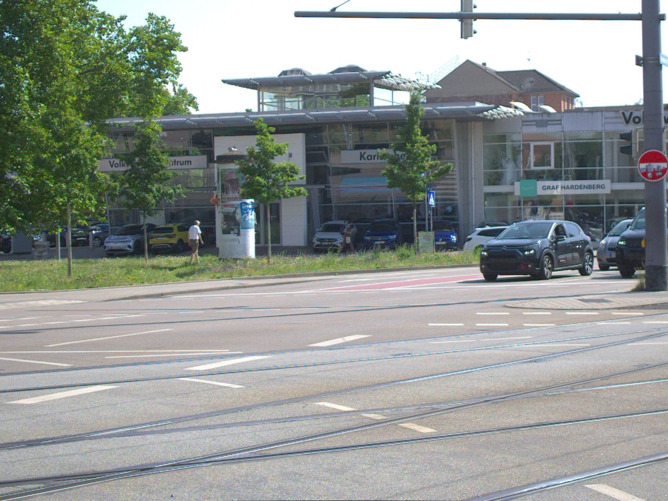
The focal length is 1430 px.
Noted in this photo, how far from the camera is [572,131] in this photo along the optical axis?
77.9 m

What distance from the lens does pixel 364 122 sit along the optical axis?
77.5m

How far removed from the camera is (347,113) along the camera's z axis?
7530 cm

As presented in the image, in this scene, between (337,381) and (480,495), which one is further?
(337,381)

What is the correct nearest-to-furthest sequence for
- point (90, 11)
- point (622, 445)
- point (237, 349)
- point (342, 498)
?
1. point (342, 498)
2. point (622, 445)
3. point (237, 349)
4. point (90, 11)

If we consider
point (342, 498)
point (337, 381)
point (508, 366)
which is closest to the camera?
point (342, 498)

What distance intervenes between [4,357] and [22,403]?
14.2 feet

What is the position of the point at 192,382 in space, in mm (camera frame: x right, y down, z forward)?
(-1386, 1286, 14003)

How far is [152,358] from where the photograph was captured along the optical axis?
53.8ft

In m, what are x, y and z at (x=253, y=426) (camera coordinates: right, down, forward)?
(-0.61, 1.34, 10.96)

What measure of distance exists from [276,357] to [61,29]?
122ft

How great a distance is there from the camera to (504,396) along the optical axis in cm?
1261

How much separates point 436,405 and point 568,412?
121 cm

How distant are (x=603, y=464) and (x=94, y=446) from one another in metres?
3.58

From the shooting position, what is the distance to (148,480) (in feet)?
29.0

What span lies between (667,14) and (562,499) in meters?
21.0

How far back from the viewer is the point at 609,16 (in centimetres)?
2818

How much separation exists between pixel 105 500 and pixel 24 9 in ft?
148

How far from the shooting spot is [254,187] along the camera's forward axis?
53605 mm

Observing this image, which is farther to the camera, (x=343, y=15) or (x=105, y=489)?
(x=343, y=15)

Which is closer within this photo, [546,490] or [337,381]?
[546,490]

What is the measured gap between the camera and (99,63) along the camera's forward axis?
55747 millimetres

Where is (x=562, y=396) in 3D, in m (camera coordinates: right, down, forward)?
(2.01, 1.28, 12.57)
